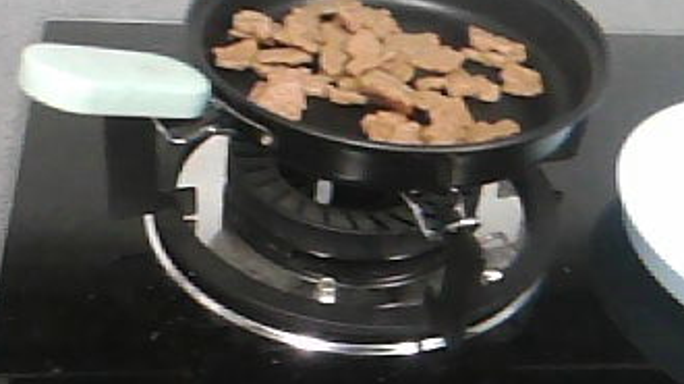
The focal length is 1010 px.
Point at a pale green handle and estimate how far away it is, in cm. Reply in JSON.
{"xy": [69, 77], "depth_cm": 30.0}
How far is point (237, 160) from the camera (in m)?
0.418
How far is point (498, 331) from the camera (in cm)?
40.6
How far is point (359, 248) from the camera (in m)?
0.393
